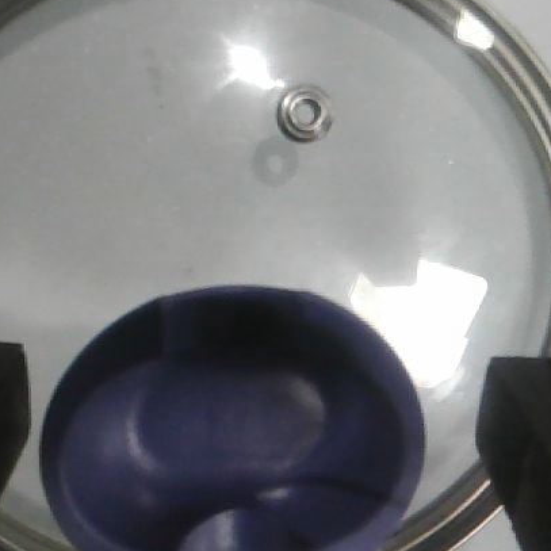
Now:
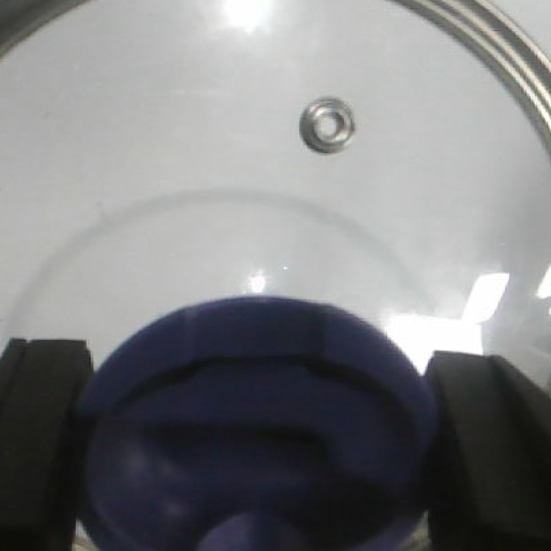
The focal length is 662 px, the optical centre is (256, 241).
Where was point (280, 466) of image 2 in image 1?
moved
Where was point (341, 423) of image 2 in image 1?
moved
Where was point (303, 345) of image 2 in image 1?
moved
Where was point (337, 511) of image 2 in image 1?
moved
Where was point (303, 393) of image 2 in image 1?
moved
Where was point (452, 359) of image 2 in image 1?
on the gripper
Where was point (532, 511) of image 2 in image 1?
on the gripper
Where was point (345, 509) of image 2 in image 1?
moved
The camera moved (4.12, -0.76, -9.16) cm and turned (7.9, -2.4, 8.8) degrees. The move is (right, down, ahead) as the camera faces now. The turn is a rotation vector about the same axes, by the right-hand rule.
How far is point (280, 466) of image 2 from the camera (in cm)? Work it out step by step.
In image 1: it moved, so can't triangulate
Estimated depth ≈ 9.6 cm
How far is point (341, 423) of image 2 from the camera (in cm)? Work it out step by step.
In image 1: it moved, so can't triangulate
Estimated depth ≈ 9.5 cm
